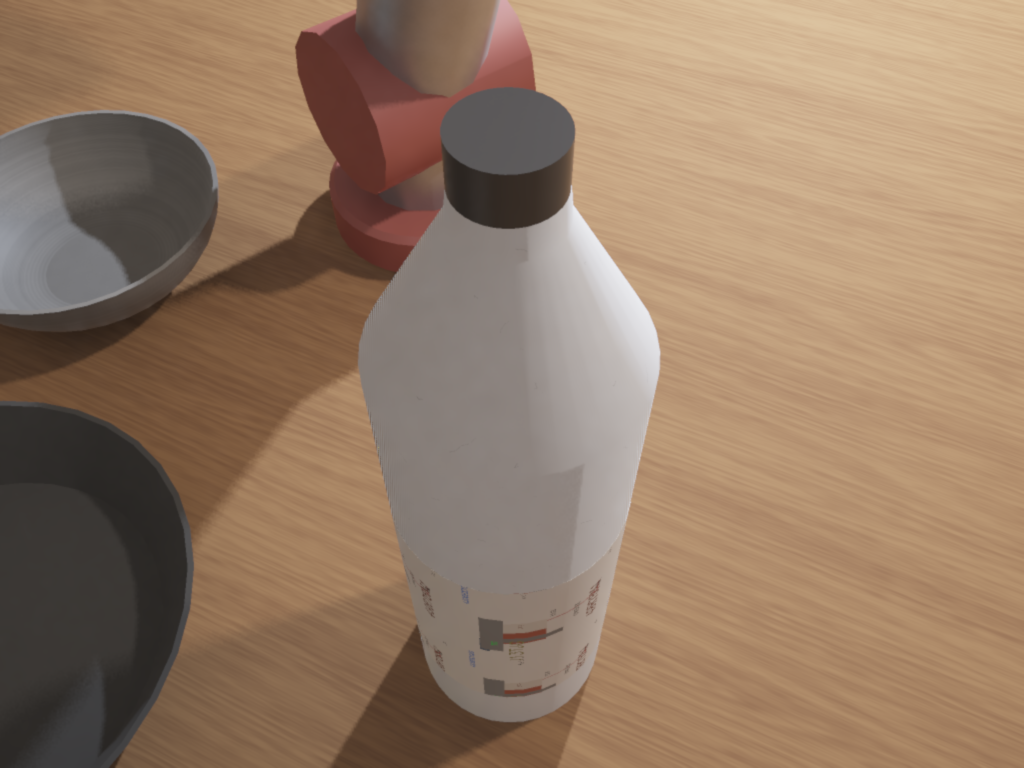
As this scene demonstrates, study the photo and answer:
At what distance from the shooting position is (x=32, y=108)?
0.694 m

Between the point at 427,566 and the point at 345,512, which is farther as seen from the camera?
the point at 345,512

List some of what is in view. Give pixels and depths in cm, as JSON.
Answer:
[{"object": "bowl", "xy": [99, 217], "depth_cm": 61.6}]

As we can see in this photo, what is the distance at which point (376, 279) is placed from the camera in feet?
1.936

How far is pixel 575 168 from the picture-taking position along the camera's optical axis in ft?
2.143

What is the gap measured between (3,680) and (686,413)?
383mm

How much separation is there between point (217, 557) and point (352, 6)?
515mm

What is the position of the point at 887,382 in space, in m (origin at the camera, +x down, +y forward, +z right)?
(-0.001, 0.541, 0.227)

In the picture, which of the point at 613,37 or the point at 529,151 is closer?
the point at 529,151

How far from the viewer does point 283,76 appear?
717 mm

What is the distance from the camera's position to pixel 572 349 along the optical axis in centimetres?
22.5

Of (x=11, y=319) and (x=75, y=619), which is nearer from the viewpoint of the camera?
(x=75, y=619)

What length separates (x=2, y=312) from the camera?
49.7 centimetres

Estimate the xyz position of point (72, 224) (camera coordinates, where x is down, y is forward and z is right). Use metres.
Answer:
(-0.109, 0.612, -0.300)

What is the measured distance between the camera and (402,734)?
422 mm

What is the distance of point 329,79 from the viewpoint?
1.666 ft

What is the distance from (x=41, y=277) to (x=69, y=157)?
0.088m

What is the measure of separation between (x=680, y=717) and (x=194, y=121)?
21.57 inches
